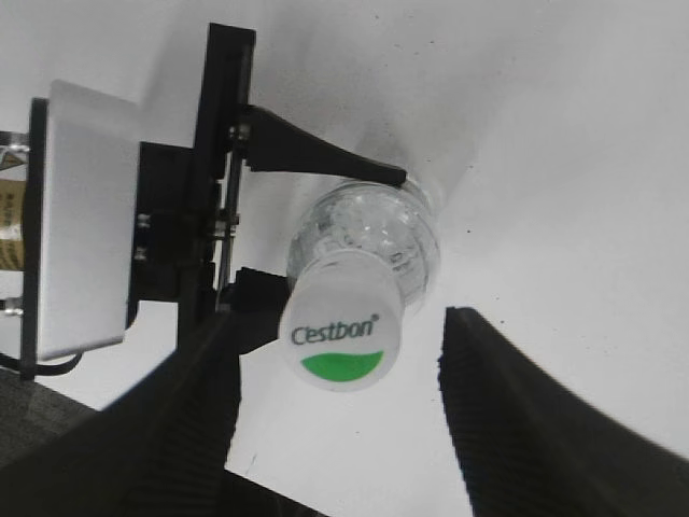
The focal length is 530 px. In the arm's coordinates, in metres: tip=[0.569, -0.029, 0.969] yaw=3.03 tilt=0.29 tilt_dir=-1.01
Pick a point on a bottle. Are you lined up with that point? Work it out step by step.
Bottle: pixel (364, 255)
Where the gripper would land: (348, 332)
Gap right in the picture ≈ 0.001 m
Gap up in the picture ≈ 0.015 m
Picture right, in the arm's axes = (cos(yaw), sin(yaw)) = (cos(3.03), sin(3.03)) = (-0.994, 0.111)
Picture up, in the arm's axes = (-sin(yaw), cos(yaw)) = (-0.111, -0.994)
Move = gap right · picture right + gap up · picture up = 0.001 · (-0.994, 0.111) + 0.015 · (-0.111, -0.994) = (-0.003, -0.015) m
Target = tip + move = (0.569, -0.029) + (-0.003, -0.015) = (0.566, -0.044) m
Length of the move = √((-0.003)² + (-0.015)²) = 0.015 m
Lined up (within 0.02 m)? 0.015 < 0.02, so yes
